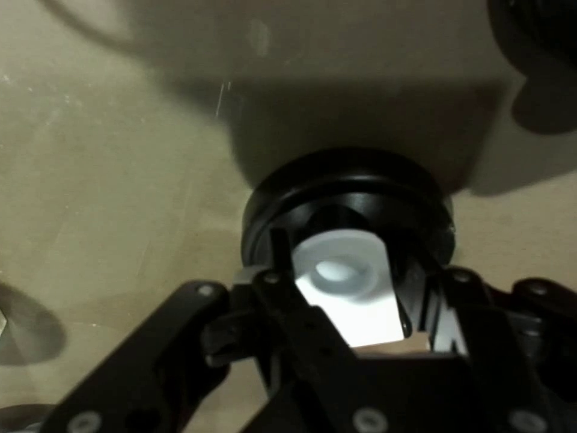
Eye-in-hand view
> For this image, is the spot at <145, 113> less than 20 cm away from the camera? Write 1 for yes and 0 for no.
1
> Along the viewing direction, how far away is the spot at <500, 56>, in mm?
The depth is 161 mm.
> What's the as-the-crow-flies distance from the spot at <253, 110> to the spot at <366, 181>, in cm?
I get 5.2 cm.
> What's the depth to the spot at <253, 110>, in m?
Around 0.173 m.
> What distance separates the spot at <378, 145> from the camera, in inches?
That's 7.3 in.
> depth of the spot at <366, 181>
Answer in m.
Roughly 0.169 m from the viewpoint.
